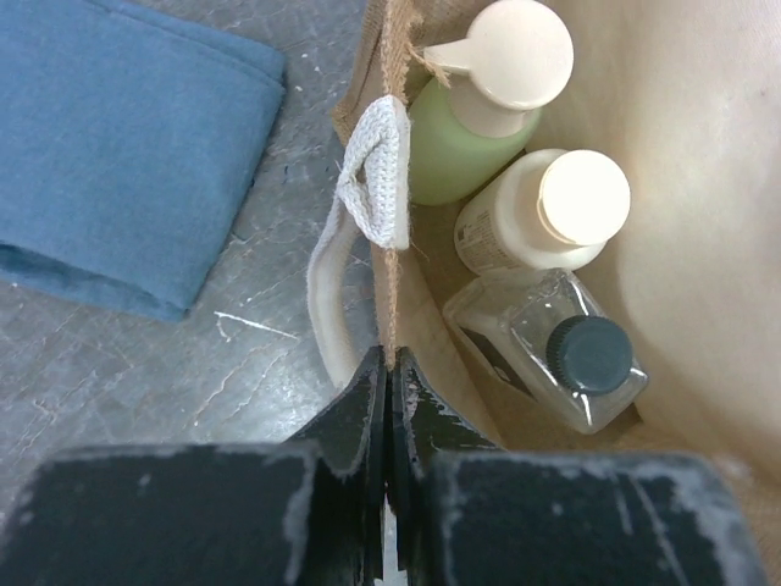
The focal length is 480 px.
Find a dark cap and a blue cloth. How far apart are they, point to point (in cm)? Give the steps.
Dark cap: pixel (590, 353), depth ≈ 20.1 cm
Blue cloth: pixel (139, 110), depth ≈ 33.6 cm
Offset in the image plane ≈ 30.8 cm
Depth offset = 33.6 − 20.1 = 13.5 cm
Straight-line distance = √(offset in the image plane² + depth offset²) = √(30.8² + 13.5²) = 33.6 cm
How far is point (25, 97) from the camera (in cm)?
33.0
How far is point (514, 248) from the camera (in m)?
0.254
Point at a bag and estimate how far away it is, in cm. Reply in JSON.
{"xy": [674, 90], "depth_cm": 21.4}
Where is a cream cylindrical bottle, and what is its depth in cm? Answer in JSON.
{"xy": [549, 214], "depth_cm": 22.2}
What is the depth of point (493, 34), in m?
0.196
